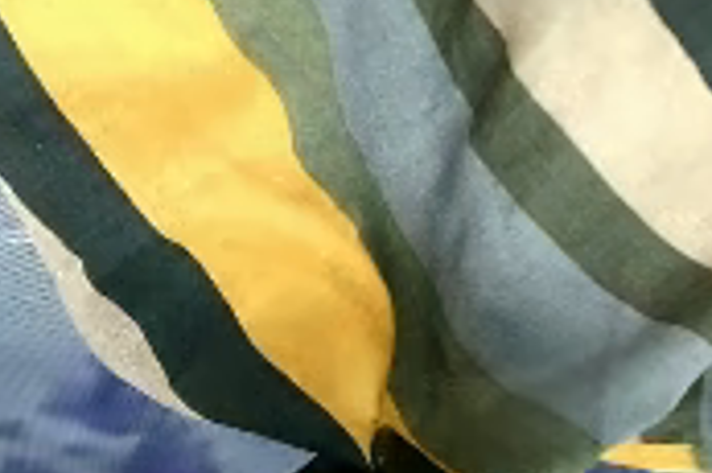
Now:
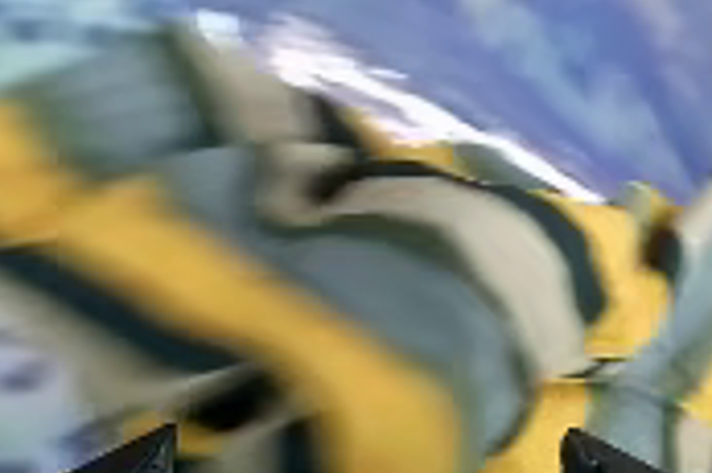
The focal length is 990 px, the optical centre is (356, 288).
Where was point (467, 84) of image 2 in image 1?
out of view
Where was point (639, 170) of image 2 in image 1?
out of view
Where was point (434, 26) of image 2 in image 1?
out of view
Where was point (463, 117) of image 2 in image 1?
out of view
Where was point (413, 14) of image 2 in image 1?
out of view
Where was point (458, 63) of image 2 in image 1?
out of view
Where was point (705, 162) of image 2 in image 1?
out of view
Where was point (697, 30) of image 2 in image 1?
out of view
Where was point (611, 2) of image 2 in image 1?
out of view
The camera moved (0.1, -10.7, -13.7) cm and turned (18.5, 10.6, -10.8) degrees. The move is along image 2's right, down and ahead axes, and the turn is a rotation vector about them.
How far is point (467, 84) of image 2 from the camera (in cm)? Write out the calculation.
In image 1: out of view, so can't triangulate
Estimated depth ≈ 32.1 cm
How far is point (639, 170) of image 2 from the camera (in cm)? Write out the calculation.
In image 1: out of view, so can't triangulate
Estimated depth ≈ 36.0 cm
